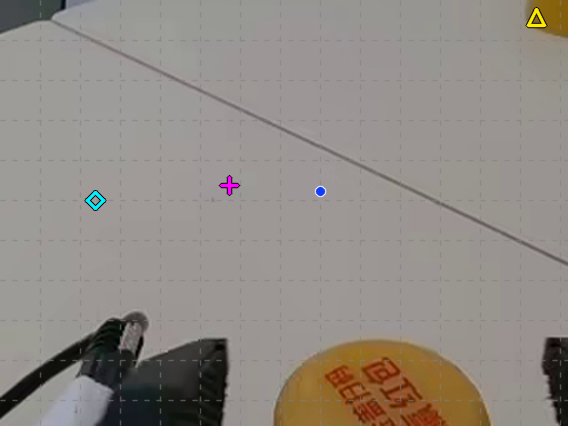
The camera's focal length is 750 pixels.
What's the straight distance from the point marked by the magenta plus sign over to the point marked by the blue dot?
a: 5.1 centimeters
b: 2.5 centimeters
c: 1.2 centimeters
a
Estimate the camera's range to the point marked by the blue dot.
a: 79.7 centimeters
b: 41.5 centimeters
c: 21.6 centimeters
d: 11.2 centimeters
b
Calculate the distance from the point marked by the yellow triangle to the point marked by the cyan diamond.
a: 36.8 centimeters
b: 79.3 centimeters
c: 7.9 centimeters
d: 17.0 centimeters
a
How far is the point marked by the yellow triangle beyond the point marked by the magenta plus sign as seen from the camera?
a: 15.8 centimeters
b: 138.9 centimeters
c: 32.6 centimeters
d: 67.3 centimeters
a
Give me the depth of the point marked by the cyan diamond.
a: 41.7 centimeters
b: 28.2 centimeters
a
